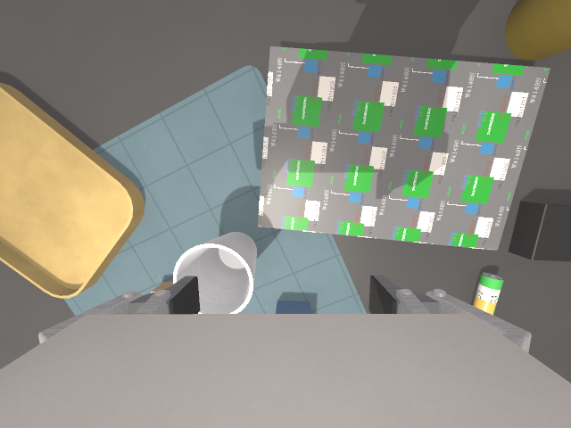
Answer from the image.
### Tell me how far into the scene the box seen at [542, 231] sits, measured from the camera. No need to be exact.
approximately 21 centimeters

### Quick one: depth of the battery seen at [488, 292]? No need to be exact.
approximately 23 centimeters

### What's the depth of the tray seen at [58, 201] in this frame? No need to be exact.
approximately 25 centimeters

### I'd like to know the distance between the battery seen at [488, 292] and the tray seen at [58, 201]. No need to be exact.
approximately 50 centimeters

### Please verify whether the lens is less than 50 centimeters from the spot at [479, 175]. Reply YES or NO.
YES

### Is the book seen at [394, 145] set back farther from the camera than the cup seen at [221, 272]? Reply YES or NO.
NO

